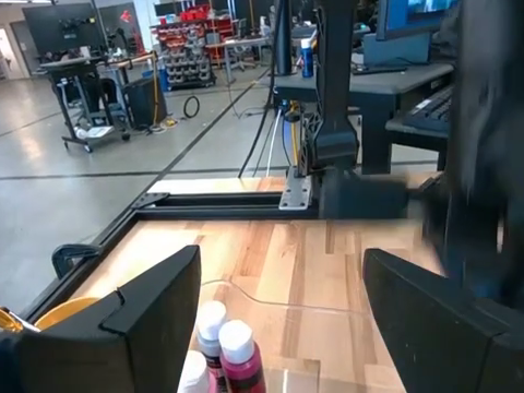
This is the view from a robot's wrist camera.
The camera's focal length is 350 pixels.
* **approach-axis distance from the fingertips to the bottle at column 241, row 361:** 0.121 m
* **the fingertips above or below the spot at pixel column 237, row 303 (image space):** above
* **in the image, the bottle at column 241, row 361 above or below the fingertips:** below
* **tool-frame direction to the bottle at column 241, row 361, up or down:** down
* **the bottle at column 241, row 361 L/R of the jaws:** left
